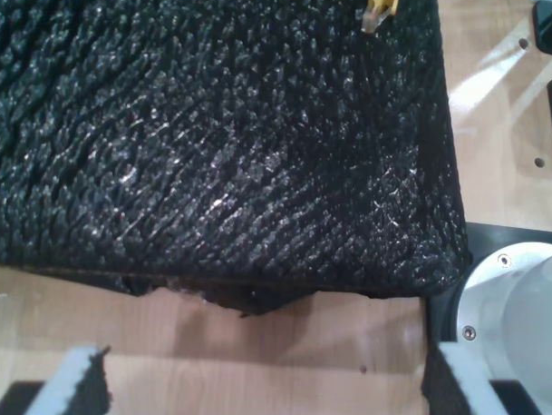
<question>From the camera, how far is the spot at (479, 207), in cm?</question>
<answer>roughly 37.5cm</answer>
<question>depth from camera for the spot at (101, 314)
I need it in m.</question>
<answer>roughly 0.315m</answer>
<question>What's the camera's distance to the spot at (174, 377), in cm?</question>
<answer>roughly 31.0cm</answer>
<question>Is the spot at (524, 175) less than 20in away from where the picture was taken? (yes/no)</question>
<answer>yes</answer>
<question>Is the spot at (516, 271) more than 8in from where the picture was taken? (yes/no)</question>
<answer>yes</answer>
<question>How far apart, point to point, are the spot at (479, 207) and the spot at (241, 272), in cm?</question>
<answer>roughly 20.8cm</answer>
